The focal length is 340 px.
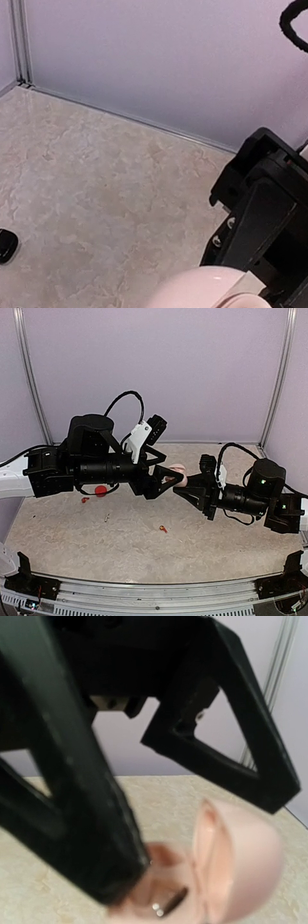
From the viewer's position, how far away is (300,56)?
56.4 centimetres

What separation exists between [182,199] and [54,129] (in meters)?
0.306

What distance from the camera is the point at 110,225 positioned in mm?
513

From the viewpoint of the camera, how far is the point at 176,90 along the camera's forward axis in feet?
2.343

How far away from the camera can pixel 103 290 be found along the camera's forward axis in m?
0.430

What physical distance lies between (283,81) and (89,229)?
1.455ft

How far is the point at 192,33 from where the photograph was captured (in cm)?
62.3

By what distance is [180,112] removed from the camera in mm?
744

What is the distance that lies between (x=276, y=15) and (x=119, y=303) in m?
0.530

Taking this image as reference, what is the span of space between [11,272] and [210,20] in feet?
1.787

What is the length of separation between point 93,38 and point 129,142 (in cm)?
25.3

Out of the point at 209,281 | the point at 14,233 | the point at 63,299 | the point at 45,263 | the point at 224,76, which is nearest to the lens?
the point at 209,281

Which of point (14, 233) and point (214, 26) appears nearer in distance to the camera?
point (14, 233)

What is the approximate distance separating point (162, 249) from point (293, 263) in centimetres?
35.3

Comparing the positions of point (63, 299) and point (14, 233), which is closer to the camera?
point (63, 299)

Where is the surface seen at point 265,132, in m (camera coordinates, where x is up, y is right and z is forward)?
(0.010, 0.054, 0.158)

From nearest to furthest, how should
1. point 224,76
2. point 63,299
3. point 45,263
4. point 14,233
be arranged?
point 63,299 < point 45,263 < point 14,233 < point 224,76

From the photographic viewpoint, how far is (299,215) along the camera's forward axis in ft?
0.450

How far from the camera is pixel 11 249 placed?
0.445 meters

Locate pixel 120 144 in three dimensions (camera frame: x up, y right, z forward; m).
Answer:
(0.019, -0.065, 0.659)

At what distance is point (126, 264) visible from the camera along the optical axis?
463 millimetres

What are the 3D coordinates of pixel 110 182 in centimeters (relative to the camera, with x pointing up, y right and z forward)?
(-5.0, -7.5, 58.2)
